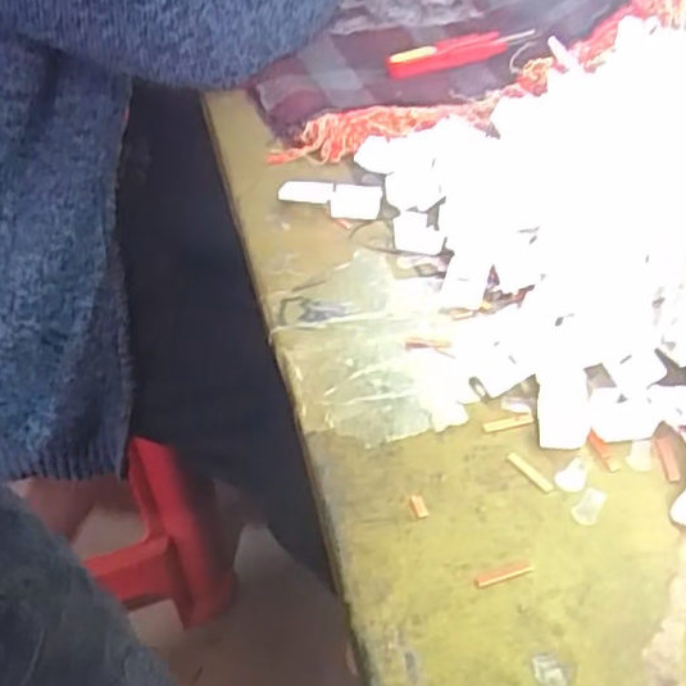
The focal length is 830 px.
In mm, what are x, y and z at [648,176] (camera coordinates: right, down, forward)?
(167, -91, 454)

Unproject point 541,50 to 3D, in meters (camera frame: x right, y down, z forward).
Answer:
(0.129, -0.190, 0.538)

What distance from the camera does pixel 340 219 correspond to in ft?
1.50

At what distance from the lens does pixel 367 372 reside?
36.6 cm

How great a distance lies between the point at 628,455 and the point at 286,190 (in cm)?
23.2

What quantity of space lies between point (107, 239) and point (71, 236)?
2.46 inches

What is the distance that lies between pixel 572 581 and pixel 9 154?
0.53 metres

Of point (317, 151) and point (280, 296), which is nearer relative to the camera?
point (280, 296)

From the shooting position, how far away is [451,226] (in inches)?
17.39

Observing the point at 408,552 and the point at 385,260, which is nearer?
the point at 408,552

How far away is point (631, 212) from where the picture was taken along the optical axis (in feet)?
1.38

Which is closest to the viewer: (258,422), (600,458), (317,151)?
(600,458)

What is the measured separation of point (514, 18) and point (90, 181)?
1.130ft

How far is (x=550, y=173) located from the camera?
473 millimetres

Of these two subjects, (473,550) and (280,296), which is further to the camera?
(280,296)

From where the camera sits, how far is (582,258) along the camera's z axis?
0.41 meters

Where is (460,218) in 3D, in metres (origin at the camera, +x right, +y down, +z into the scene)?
(0.064, -0.067, 0.451)

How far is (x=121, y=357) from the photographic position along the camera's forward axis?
2.288 feet

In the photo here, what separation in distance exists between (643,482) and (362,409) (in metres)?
0.12

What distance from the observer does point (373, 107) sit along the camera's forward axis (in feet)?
1.70

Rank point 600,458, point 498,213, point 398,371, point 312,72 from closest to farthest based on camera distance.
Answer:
point 600,458 < point 398,371 < point 498,213 < point 312,72

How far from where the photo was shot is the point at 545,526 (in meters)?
0.31
